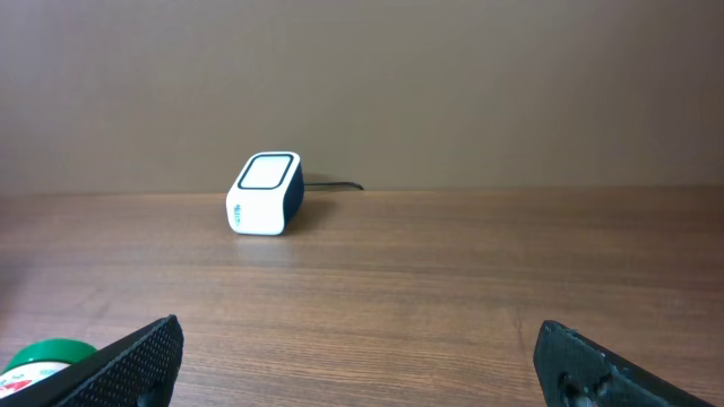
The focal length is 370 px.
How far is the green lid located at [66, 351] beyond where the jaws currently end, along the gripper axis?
That'd be 0.128 meters.
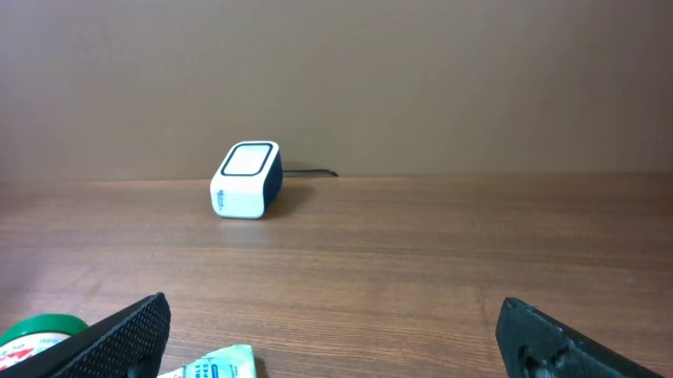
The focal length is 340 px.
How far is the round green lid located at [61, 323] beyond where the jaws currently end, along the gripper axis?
That'd be 0.130 meters.
